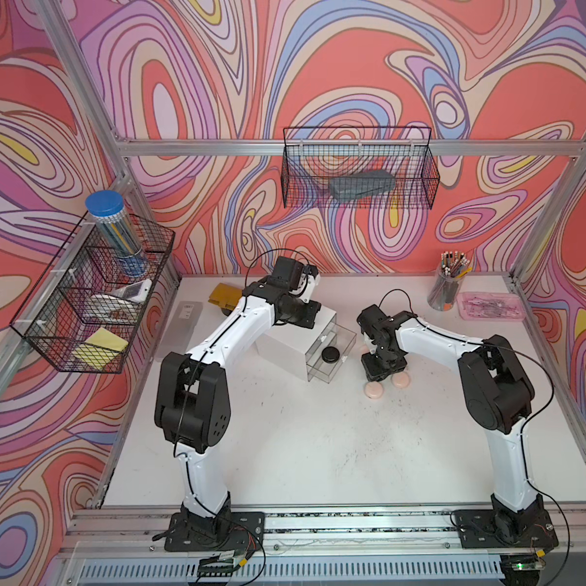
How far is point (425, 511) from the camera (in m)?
0.78
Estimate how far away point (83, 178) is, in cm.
81.3
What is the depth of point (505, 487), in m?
0.64
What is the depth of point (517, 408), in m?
0.56
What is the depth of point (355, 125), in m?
0.90
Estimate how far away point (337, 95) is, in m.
0.85
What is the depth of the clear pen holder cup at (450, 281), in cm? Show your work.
Opposite edges: (443, 311), (458, 251)
Actual size: about 19.1 cm
Size in pixels = sqrt((458 - 443)^2 + (311 - 251)^2) = 62 px
Focal length: about 360 px
Distance from the camera = focal length * actual size / size in pixels = 360 * 19.1 / 62 = 110.9 cm
